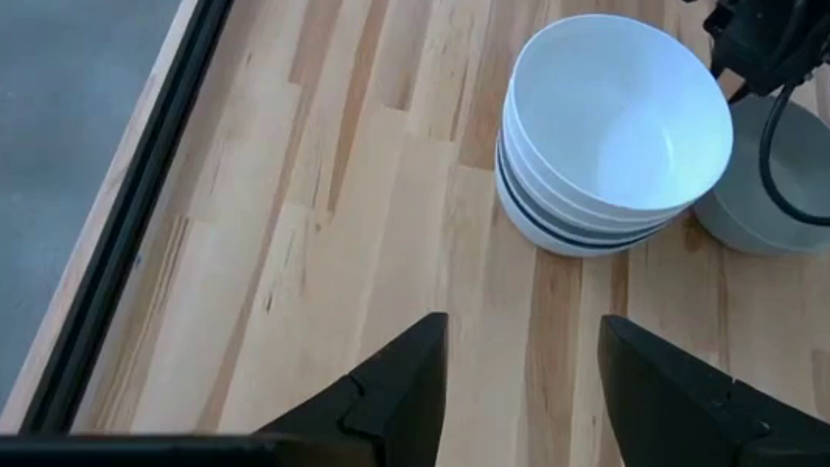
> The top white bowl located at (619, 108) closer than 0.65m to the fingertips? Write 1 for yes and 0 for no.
1
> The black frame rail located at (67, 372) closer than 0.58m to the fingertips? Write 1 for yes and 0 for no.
1
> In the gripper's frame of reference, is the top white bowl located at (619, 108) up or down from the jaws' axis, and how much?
up by 0.028m
